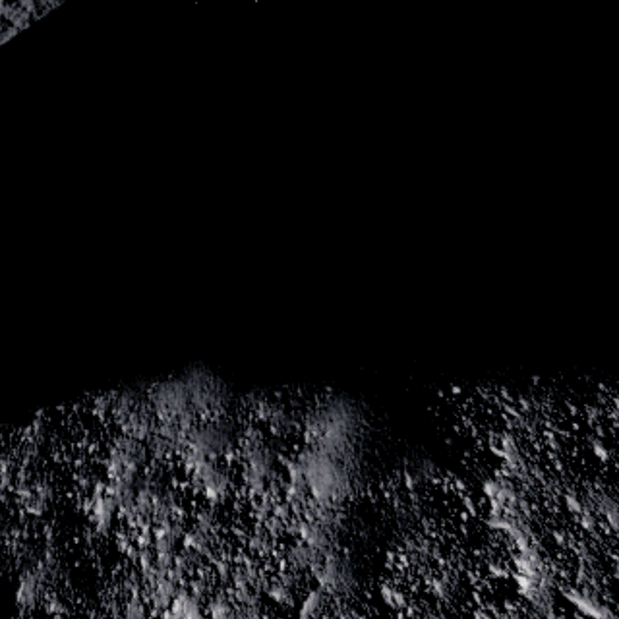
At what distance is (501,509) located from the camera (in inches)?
143

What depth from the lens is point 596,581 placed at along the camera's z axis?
325cm

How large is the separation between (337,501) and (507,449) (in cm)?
112

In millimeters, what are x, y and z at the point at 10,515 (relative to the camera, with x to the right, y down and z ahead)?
(-2310, 1611, 4674)

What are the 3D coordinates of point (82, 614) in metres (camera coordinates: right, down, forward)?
(-1.48, 2.00, 3.93)

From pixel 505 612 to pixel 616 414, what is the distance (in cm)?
138

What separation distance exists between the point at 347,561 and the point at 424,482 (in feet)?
2.25

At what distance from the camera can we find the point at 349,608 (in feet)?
11.6

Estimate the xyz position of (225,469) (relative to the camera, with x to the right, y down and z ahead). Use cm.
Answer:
(-60, 116, 435)

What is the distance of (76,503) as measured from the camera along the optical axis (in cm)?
451

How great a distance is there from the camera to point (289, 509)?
4.03m

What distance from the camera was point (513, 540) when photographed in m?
3.50

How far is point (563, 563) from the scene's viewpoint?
3348 mm

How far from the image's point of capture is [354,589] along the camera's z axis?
3586 millimetres

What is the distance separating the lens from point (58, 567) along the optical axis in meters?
4.19
